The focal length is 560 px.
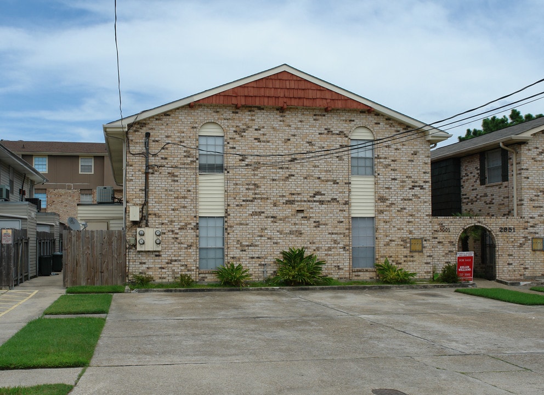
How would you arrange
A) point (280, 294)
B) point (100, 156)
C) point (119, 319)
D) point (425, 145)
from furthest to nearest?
point (100, 156), point (425, 145), point (280, 294), point (119, 319)

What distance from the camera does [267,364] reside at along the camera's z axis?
27.4ft

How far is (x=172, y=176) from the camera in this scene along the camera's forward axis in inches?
782

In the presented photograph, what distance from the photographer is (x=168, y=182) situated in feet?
65.0

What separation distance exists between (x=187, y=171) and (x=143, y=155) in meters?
1.60

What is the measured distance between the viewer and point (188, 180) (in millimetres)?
19984

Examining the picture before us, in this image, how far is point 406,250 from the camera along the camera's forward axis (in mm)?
21172

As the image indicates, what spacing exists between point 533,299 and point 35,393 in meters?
14.4

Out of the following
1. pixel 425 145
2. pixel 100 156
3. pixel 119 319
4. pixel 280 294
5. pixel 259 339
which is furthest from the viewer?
pixel 100 156

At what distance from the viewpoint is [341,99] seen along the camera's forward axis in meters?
21.0

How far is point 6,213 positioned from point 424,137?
1664 centimetres

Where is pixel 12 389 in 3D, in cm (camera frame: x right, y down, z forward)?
(-305, 226, 662)

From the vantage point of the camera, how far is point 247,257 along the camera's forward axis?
2012cm

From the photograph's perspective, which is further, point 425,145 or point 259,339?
point 425,145

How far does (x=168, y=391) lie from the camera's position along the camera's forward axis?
686 centimetres

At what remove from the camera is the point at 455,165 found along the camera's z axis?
2614 centimetres

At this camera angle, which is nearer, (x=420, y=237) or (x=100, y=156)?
(x=420, y=237)

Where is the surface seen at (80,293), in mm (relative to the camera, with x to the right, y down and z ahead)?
(-5939, 2982, 17453)

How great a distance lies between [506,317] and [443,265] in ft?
27.7

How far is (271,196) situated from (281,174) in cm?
90

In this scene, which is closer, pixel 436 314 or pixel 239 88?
pixel 436 314

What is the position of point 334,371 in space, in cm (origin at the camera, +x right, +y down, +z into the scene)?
(89, 246, 799)

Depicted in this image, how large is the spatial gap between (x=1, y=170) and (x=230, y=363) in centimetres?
2336
